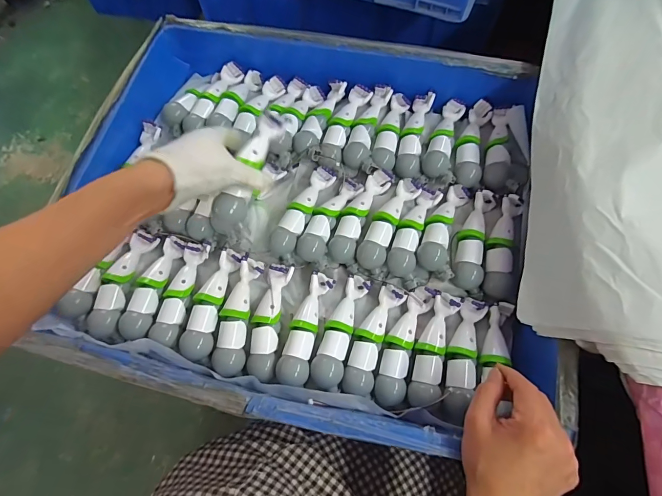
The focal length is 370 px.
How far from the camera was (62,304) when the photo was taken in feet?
1.379

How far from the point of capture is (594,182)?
0.366 meters

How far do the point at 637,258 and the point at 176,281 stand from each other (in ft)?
1.558

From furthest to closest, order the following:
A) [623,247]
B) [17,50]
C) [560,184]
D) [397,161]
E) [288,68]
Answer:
[17,50], [288,68], [397,161], [560,184], [623,247]

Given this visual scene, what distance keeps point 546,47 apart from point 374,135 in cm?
23.7

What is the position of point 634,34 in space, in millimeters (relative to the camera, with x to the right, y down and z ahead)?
(347, -244, 428)

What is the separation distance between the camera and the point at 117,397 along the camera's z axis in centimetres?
100.0

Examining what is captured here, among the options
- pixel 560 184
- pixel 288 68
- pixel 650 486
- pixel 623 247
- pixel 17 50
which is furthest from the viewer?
pixel 17 50

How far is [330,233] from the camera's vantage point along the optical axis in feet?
1.557

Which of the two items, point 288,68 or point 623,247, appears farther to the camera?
point 288,68

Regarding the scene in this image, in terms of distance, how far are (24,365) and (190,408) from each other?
1.591 feet

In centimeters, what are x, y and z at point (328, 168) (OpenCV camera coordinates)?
(-0.5, -11.1, 51.3)

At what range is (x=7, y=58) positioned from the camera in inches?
58.61

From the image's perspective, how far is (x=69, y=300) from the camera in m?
0.422

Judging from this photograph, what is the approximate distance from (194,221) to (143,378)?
207mm

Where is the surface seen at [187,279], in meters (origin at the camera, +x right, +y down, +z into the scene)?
(-0.178, 0.038, 0.449)

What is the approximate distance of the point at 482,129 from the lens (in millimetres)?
544

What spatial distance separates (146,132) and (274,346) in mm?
371

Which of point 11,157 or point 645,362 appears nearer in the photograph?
point 645,362

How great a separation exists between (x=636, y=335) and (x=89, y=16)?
2.052 metres

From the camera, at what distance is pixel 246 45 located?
596mm

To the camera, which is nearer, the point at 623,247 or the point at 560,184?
the point at 623,247

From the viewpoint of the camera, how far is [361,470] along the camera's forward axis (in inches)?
17.49
